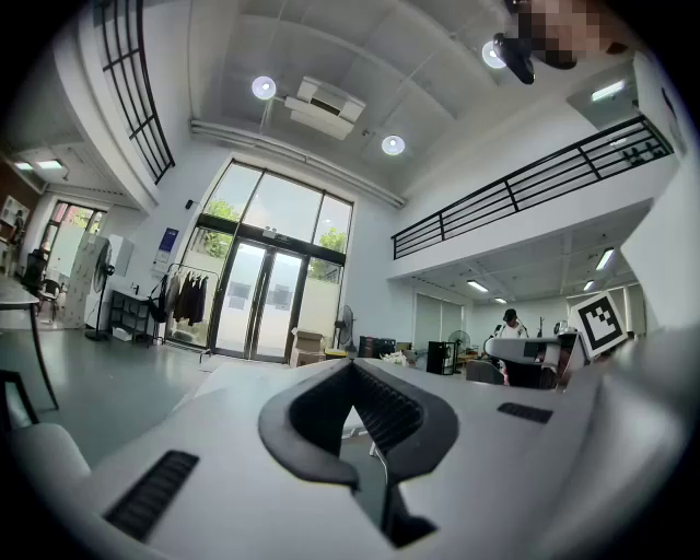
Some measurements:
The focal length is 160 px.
### Next, the distance between the surface at (219, 179) and the surface at (417, 220). Answer in centimeters.
500 cm.

### i need the depth for the surface at (439, 209)
Answer in centimeters.
346 cm.

### Which object has the greater depth, the surface at (237, 312) or the surface at (333, 243)?
The surface at (333, 243).

### Need depth of the surface at (231, 349) from the camera. Answer in centimeters.
265 cm.

### is the camera less than 100 cm away from the surface at (219, 179)
No.

### Measure how far the surface at (439, 209) and the surface at (237, 312) are from each other. Answer in centimeters.
490 cm.

